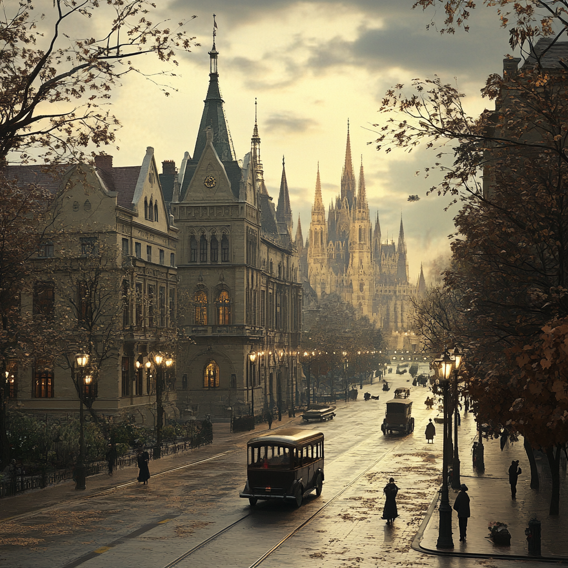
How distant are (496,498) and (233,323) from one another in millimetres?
43200

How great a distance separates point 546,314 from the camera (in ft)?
62.9

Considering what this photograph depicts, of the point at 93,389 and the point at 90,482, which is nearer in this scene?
the point at 90,482

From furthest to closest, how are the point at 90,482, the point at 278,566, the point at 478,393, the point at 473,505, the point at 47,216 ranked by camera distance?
1. the point at 47,216
2. the point at 90,482
3. the point at 473,505
4. the point at 478,393
5. the point at 278,566

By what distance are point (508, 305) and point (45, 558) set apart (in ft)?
42.5

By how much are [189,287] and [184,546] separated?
50754 millimetres

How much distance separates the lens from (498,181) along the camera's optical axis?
21.4 metres

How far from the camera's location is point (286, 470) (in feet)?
86.0

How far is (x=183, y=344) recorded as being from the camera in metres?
68.5

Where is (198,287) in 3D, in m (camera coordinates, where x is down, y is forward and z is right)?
(0.28, 70.50, -7.81)

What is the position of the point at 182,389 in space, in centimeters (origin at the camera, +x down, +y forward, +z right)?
(945, 6919, -906)

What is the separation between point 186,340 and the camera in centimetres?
5472

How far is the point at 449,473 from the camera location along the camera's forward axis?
34.2m

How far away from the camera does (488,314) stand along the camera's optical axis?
76.6 feet

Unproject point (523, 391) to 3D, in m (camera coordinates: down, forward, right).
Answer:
(2.10, 15.16, 4.70)

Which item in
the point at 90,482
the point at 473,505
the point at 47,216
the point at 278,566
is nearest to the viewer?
the point at 278,566

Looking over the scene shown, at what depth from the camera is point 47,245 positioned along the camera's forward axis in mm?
43844

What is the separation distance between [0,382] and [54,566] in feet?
62.2

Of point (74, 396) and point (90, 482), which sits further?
point (74, 396)

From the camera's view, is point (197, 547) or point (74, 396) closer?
point (197, 547)

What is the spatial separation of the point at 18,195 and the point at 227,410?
132ft

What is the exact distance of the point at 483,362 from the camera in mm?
24688

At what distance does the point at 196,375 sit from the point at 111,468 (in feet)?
115
